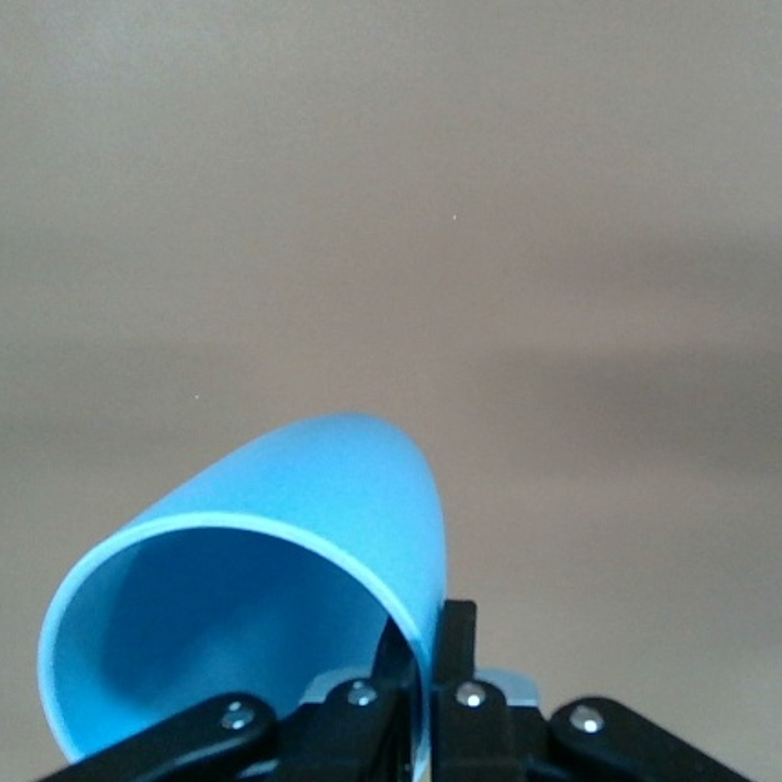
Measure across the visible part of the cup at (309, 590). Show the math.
Actual size ≈ 7.5 cm
Edge pixels: (65, 581), (444, 595)
Size in pixels = √((444 - 65)² + (595 - 581)²) = 379 px
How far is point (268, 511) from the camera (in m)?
0.13
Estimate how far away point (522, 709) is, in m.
0.12
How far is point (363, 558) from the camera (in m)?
0.13
